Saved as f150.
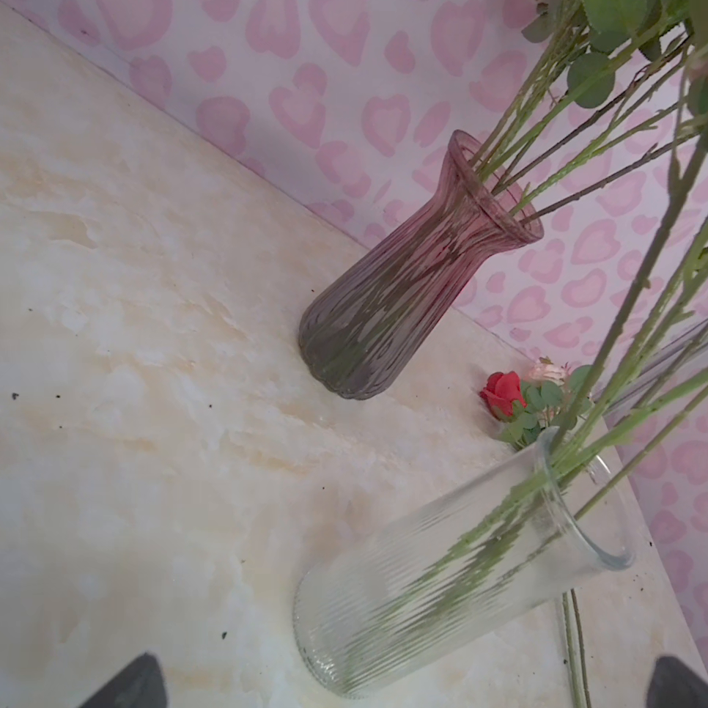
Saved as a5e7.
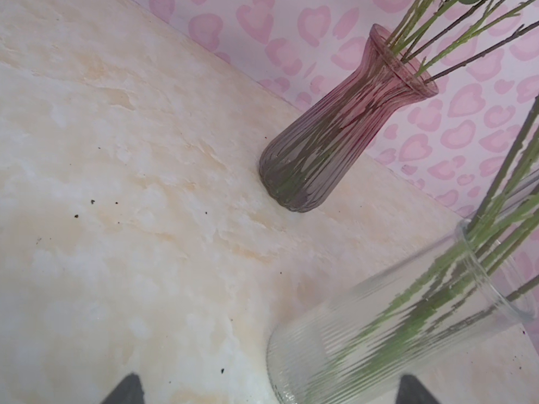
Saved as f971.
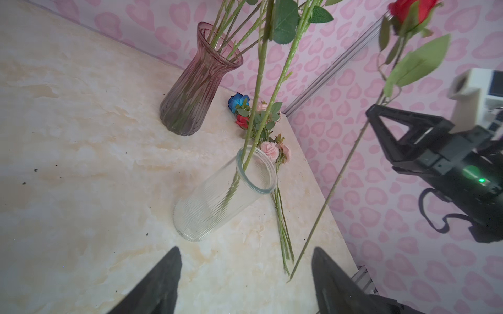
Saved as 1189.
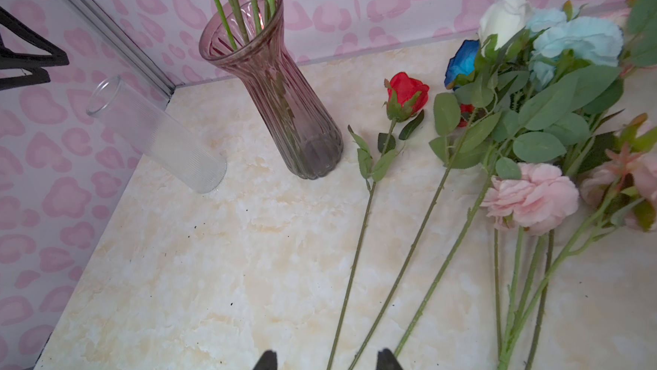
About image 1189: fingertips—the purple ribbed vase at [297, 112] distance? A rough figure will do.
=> 280 mm from the fingertips.
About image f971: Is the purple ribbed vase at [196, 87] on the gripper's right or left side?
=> I'd say left.
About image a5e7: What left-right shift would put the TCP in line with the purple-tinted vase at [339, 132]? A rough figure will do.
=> 88 mm right, roughly.
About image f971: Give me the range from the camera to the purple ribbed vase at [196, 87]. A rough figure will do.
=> I'd estimate 352 mm.
